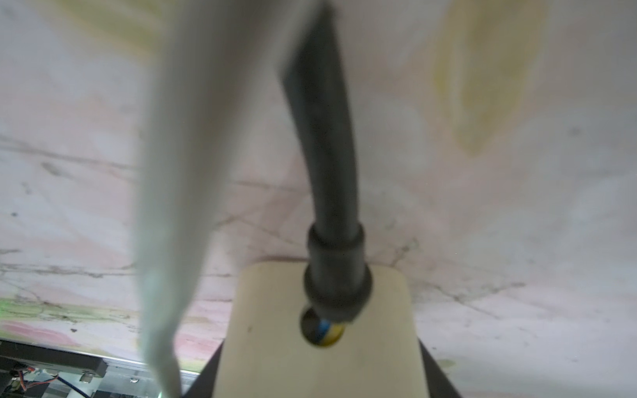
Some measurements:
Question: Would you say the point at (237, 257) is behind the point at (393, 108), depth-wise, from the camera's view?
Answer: yes

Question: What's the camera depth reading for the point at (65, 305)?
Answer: ~140 millimetres

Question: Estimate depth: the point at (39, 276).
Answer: ~108 millimetres

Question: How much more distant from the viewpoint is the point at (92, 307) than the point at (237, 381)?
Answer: ~74 millimetres

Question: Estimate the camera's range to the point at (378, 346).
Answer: ~66 millimetres

